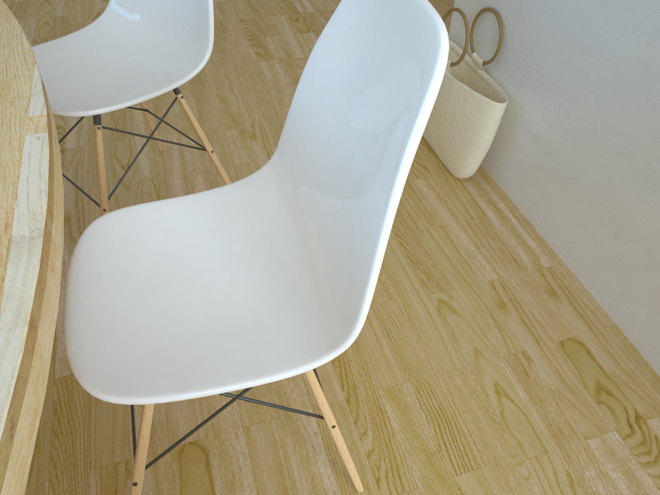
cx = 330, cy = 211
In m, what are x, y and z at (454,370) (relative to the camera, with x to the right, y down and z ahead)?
(0.29, 0.37, 1.32)

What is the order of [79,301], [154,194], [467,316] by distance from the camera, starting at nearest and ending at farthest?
[79,301], [467,316], [154,194]

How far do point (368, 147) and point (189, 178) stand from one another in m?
1.16

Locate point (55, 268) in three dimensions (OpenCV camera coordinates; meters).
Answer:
(-0.30, 0.06, 0.62)

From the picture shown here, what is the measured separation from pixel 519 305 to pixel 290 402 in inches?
25.3

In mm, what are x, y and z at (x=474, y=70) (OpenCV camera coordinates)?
(465, -452, 1832)

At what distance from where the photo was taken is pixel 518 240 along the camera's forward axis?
1.65 m

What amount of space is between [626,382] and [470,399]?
0.37 m

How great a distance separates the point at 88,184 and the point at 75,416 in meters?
0.81

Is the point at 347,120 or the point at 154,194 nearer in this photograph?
the point at 347,120

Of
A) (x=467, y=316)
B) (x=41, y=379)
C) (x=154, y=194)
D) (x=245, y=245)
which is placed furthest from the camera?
(x=154, y=194)

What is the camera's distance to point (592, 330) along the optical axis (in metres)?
1.42

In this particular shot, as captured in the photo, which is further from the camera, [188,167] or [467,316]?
[188,167]

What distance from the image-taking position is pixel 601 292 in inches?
57.6

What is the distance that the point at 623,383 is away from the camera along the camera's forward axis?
1.31m

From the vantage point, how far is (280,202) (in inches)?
39.6

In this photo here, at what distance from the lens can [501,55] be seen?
5.57 feet

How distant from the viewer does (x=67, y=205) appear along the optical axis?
1706 millimetres

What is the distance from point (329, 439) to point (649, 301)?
2.61ft

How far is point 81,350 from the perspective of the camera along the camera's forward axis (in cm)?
78

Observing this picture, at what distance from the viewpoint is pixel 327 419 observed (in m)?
0.98

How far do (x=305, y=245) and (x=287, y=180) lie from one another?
0.14 meters

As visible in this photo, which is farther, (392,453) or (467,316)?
(467,316)
